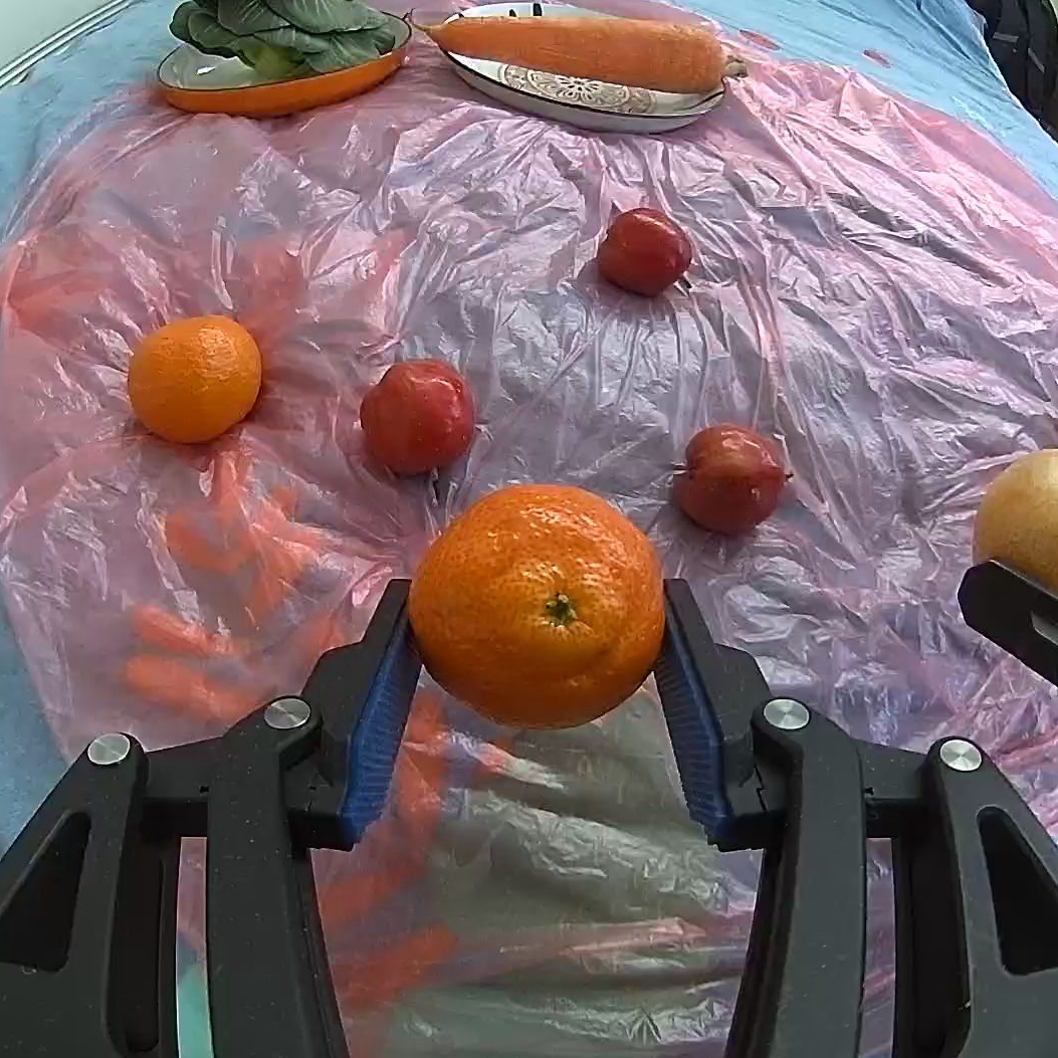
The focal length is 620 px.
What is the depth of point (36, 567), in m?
0.126
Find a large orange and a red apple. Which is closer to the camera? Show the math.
Large orange: at (537, 604), depth ~ 8.9 cm
Red apple: at (419, 409), depth ~ 17.0 cm
Comparison: 8.9 < 17.0
Answer: large orange
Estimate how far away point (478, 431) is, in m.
0.187
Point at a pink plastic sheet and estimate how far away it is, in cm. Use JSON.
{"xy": [893, 304], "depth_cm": 24.8}
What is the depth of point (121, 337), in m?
0.183
